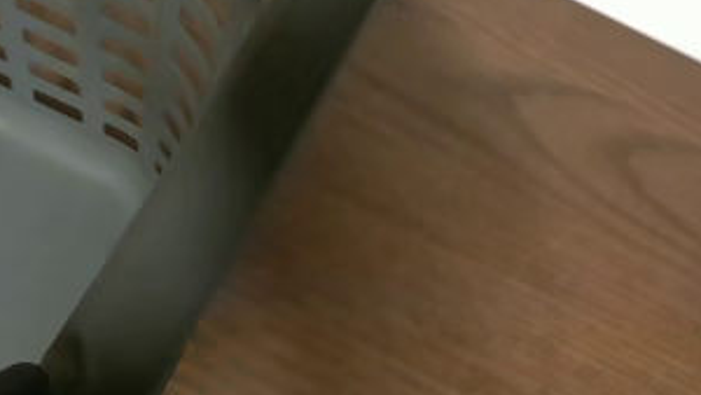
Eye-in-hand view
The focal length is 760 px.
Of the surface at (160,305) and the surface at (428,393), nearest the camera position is the surface at (160,305).
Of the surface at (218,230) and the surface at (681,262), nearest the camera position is the surface at (218,230).
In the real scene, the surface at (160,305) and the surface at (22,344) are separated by 28.5 cm, point to point.
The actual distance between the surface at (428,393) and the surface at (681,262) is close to 18.3 cm.
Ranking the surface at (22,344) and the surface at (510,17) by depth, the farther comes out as the surface at (510,17).
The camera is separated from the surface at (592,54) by 49.8 cm.
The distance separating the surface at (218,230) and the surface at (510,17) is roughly 41.0 cm.
